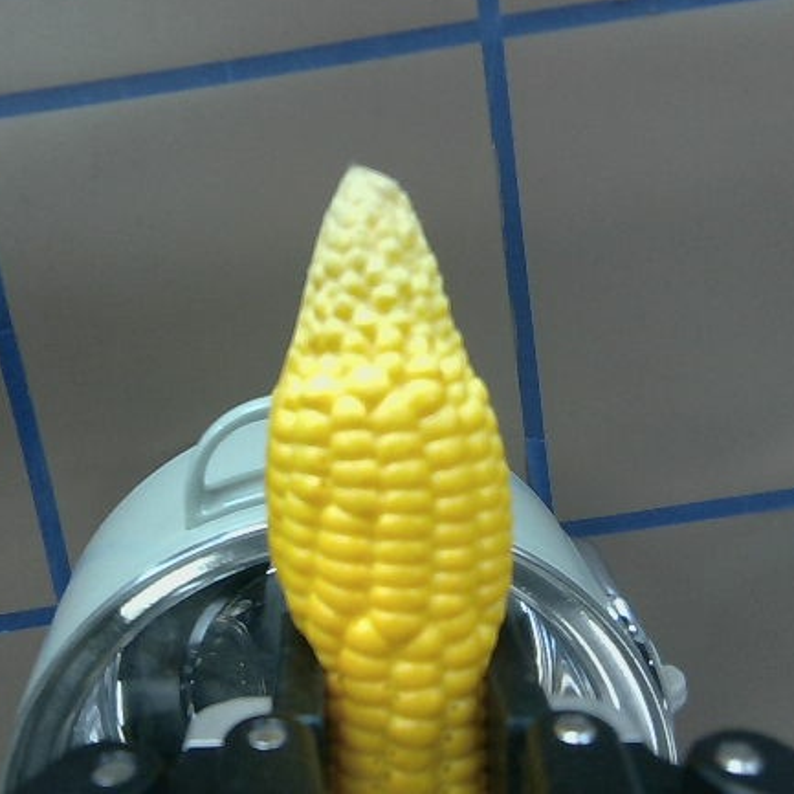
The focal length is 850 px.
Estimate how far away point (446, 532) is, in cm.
13.0
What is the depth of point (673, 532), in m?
0.428
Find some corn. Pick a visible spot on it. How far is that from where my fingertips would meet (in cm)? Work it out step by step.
Where the fingertips would meet: at (393, 661), depth ≈ 16.0 cm
Corn: at (385, 472), depth ≈ 12.7 cm
Ahead = object depth − fingertip depth = 12.7 − 16.0 = -3.3 cm
Right of the fingertips ≈ -0.4 cm
Down from the fingertips ≈ -4.1 cm
Distance = √(ahead² + right² + down²) = √((-3.3)² + (-0.4)² + (-4.1)²) = 5.3 cm
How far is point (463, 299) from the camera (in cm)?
39.8
